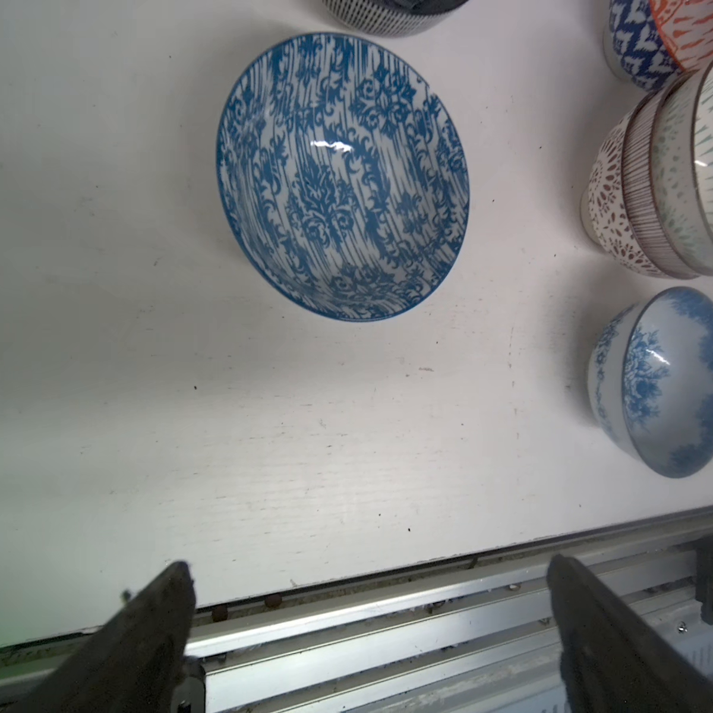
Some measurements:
For the fingertips to be even with the blue-white floral bowl seen at (663,362), the arm must advance 21.2 cm.
Projected onto the approach axis, the distance from the fingertips to the blue floral bowl seen at (342,164) comes to 17.8 cm.
Centering the tool tip on the blue-white floral bowl seen at (663,362) calls for a sideways translation of 22.3 cm to the right.
For the arm to point straight at the blue floral bowl seen at (342,164), its up/down shift in the gripper's own frame is 7.5 cm up.
Compared with the fingertips, the blue floral bowl seen at (342,164) sits off to the side by 1.9 cm to the left.
